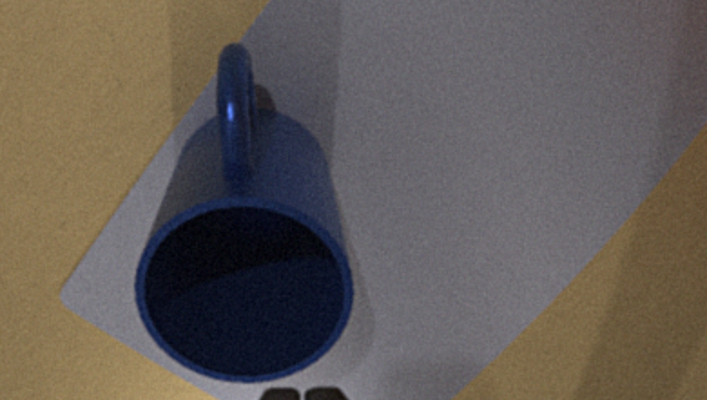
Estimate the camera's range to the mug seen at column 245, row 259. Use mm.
Depth: 289 mm.
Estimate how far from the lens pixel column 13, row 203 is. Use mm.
Around 282 mm.
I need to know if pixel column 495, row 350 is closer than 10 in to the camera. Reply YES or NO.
NO
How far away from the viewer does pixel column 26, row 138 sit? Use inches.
10.7 in from the camera.
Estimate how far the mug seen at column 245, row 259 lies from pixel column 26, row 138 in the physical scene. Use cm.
Approximately 11.3 cm.
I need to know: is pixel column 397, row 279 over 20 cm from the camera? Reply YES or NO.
YES
